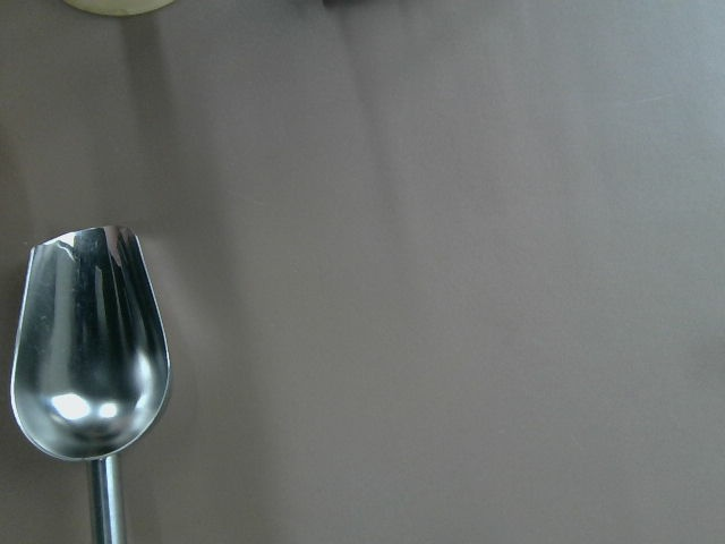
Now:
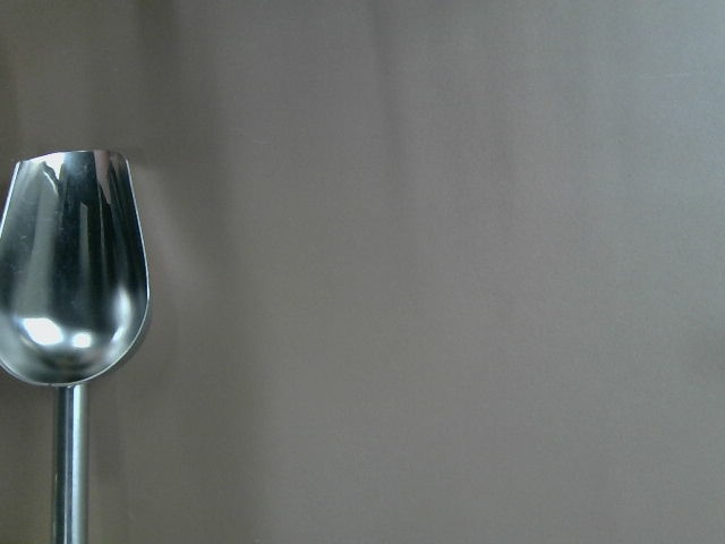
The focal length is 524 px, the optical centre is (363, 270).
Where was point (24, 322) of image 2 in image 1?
[52, 399]
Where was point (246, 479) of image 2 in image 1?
[277, 528]
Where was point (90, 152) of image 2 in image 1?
[99, 229]
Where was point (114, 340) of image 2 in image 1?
[139, 407]
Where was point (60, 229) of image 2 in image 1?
[78, 306]
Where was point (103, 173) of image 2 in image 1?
[114, 247]
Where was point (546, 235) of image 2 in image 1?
[541, 262]
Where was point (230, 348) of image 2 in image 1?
[250, 402]
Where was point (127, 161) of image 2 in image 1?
[135, 233]
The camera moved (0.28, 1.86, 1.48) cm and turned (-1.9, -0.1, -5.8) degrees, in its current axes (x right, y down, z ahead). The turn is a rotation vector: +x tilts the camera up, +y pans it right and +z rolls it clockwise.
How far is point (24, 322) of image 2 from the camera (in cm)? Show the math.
In image 1: (52, 399)
Lens distortion: small
Corrected for the turn = (52, 399) rotated by (1.9, 0.1, 5.8) degrees = (45, 349)
Shift in y = 349 - 322 = 27 px
Pixels from centre = 349 - 270 = 79 px
Depth = (focal length * move down - pixels from centre * move ahead) / shift = (524 * 1.86 - 79 * 1.48) / 27 = (974.64 - 116.92) / 27 = 857.72 / 27 = 31.8 cm
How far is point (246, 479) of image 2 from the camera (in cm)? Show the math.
In image 1: (277, 528)
Lens distortion: small
Corrected for the turn = (277, 528) rotated by (1.9, 0.1, 5.8) degrees = (255, 497)
Shift in y = 497 - 479 = 18 px
Pixels from centre = 497 - 270 = 227 px
Depth = (focal length * move down - pixels from centre * move ahead) / shift = (524 * 1.86 - 227 * 1.48) / 18 = (974.64 - 335.96) / 18 = 638.68 / 18 = 35.5 cm
